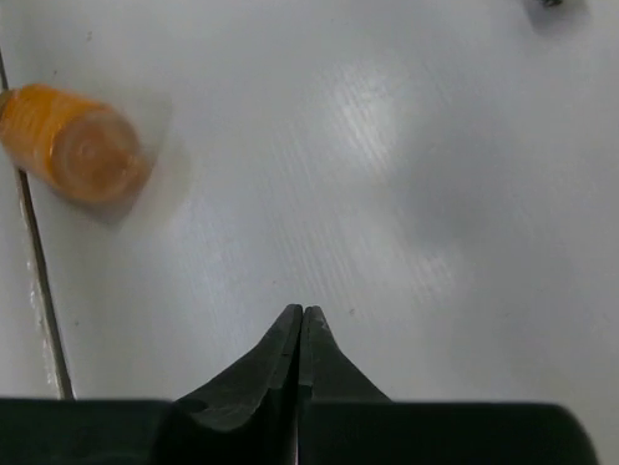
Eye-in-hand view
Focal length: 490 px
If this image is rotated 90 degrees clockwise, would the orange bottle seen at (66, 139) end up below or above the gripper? above
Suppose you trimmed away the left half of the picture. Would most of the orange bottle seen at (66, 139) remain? no
